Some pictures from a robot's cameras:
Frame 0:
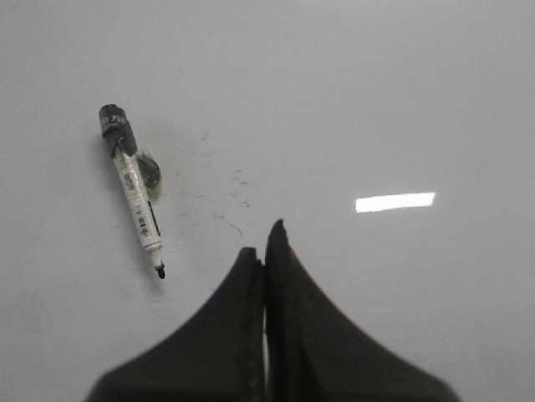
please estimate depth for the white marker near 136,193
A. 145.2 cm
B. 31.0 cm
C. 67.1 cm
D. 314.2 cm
B.
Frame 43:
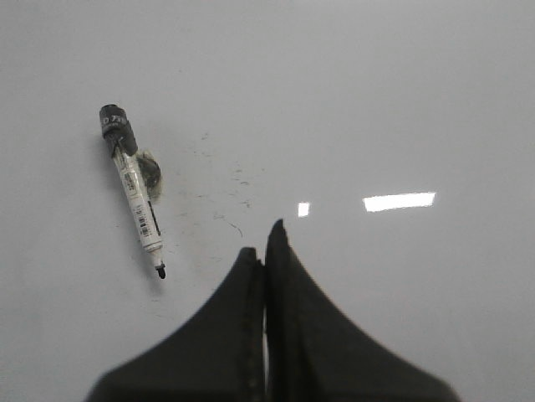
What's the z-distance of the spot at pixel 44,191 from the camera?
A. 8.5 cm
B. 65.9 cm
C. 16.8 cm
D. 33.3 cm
D.
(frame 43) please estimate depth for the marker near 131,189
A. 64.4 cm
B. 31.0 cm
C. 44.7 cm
B.
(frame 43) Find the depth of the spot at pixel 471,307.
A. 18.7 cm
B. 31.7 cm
B.
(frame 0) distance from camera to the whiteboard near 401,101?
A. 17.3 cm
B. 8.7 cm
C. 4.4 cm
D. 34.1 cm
D.
